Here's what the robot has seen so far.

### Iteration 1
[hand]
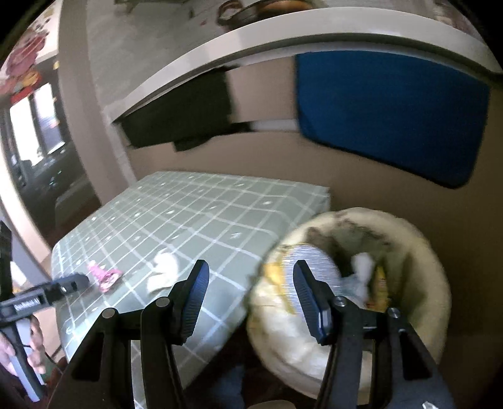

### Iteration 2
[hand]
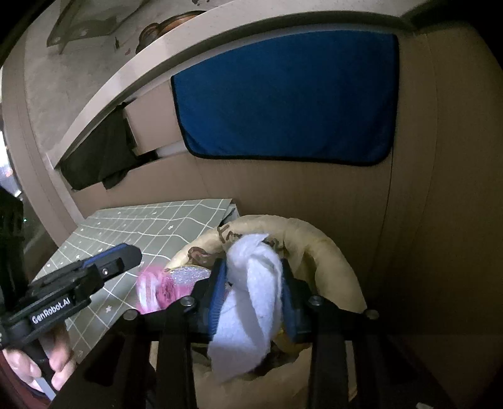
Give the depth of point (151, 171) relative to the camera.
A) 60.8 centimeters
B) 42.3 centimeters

B

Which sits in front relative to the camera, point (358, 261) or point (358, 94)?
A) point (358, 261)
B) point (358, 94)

B

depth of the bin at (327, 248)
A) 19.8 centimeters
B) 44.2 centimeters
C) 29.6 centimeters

A

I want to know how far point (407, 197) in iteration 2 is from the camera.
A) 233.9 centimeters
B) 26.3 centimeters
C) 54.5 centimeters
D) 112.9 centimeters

B

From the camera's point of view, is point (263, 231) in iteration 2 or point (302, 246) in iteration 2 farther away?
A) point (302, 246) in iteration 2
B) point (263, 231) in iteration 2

B

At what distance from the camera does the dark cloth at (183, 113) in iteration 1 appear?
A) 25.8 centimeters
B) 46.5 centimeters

B

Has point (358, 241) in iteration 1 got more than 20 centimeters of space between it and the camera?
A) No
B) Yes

B

